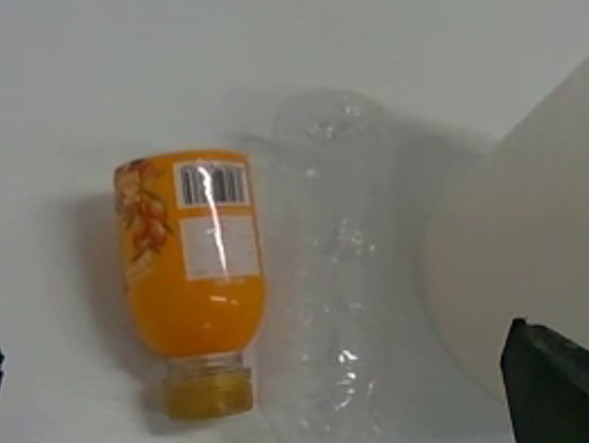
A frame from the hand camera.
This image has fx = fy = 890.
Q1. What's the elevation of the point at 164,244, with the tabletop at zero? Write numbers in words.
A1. Fifty-eight millimetres.

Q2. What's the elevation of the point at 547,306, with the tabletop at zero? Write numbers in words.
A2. Eighty-three millimetres.

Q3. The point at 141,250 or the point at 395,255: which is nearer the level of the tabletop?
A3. The point at 395,255.

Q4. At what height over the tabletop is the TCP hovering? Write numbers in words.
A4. Two hundred fifty-nine millimetres.

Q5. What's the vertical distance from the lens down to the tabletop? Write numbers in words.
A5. Three hundred ninety-four millimetres.

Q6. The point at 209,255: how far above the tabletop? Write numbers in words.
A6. Sixty-two millimetres.

